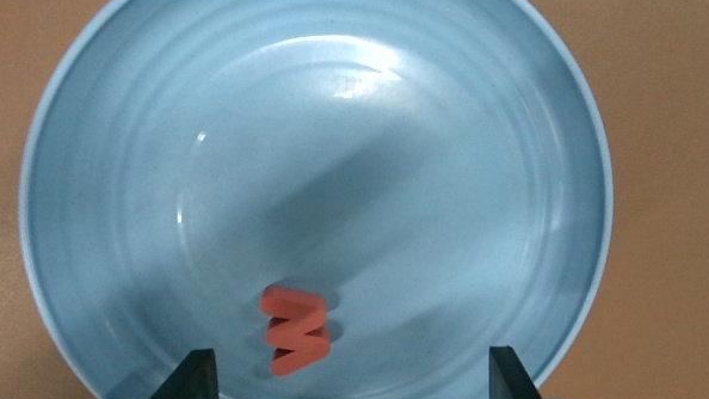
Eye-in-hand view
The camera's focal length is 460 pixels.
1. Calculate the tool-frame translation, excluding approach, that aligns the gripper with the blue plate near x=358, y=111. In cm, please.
Move the gripper 0.2 centimeters right and 8.6 centimeters up.
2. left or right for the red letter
That's left.
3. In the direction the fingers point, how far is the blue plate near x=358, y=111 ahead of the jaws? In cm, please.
The blue plate is 1.4 centimeters ahead.
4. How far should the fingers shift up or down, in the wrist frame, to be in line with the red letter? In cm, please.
Around 0.3 centimeters up, I think.
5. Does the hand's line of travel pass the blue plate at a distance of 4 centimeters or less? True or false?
False
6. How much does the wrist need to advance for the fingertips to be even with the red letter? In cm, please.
About 1.4 centimeters along the axis.
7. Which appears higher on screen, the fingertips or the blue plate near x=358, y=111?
The blue plate near x=358, y=111 is higher in the picture.
